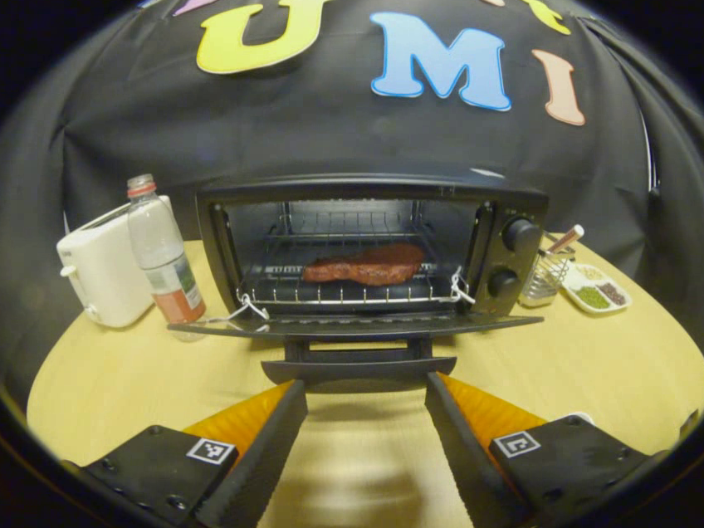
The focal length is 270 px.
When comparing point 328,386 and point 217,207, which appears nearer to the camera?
point 328,386

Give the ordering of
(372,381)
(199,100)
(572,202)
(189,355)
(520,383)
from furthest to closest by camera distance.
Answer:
(572,202) → (199,100) → (189,355) → (520,383) → (372,381)

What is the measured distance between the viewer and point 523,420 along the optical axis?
0.07 m

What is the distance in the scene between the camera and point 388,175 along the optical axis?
0.23m

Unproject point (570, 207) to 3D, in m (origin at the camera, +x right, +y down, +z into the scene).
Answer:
(0.671, -0.201, 0.593)

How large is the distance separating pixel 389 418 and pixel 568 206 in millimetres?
820

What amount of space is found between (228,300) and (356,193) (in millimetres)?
206

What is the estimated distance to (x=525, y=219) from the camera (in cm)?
23.3

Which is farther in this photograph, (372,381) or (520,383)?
(520,383)

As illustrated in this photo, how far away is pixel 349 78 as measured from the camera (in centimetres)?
44.8

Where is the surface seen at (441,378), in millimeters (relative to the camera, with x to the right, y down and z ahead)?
(51, 74, 132)

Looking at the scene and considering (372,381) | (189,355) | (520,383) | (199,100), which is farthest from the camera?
(199,100)

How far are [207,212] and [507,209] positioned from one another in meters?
0.30

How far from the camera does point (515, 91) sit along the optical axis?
446mm

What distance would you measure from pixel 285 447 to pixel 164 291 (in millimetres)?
270

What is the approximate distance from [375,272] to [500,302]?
0.16 meters

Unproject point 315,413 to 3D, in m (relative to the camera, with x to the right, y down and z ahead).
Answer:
(-0.034, 0.157, 0.210)

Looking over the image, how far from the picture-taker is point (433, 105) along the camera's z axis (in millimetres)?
483

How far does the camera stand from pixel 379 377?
140 mm

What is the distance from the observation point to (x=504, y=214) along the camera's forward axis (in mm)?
231

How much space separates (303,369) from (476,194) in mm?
219

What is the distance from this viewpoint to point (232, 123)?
0.47m
